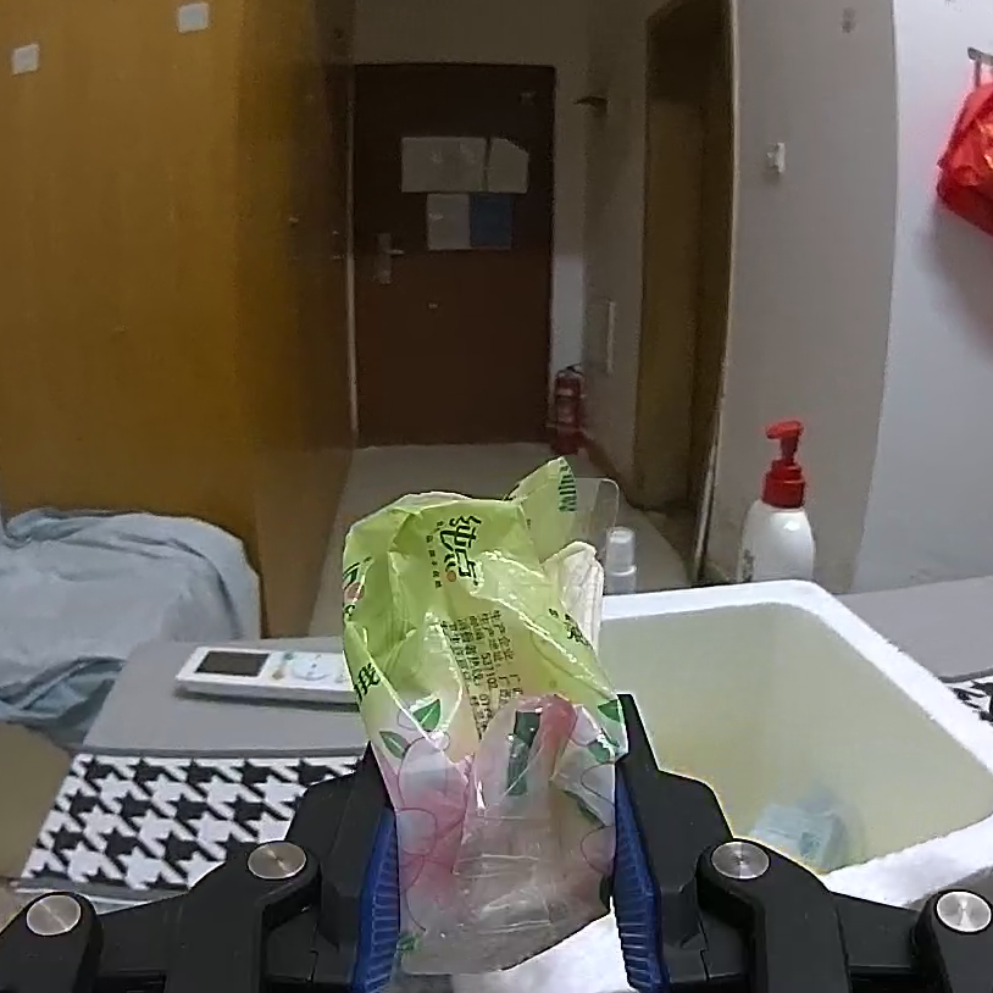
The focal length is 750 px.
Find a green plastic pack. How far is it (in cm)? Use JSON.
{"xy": [488, 706], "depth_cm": 10.1}
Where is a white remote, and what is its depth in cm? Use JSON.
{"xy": [217, 667], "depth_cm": 51.2}
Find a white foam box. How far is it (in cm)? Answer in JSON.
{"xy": [766, 689], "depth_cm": 30.4}
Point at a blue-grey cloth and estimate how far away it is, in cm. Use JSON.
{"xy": [34, 630], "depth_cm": 103.7}
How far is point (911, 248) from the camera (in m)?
1.295
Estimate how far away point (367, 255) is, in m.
3.668
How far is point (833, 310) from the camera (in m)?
1.561
